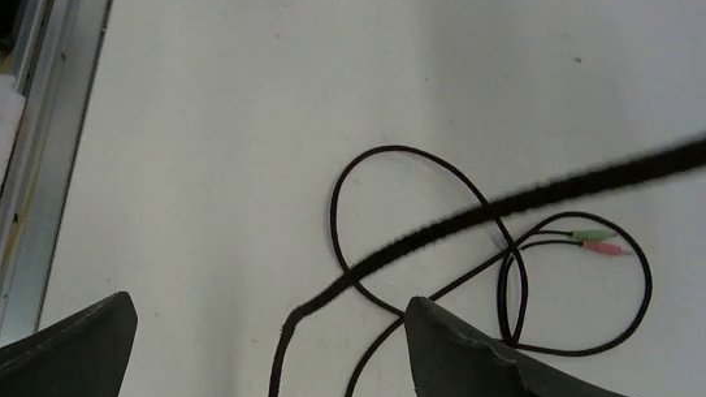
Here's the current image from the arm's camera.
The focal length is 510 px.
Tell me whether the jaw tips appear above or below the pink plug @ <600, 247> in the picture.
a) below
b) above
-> a
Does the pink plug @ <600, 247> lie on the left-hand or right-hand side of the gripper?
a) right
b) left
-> a
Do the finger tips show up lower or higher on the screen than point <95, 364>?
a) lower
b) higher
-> b
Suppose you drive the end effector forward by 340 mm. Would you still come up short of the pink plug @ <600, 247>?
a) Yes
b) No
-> b
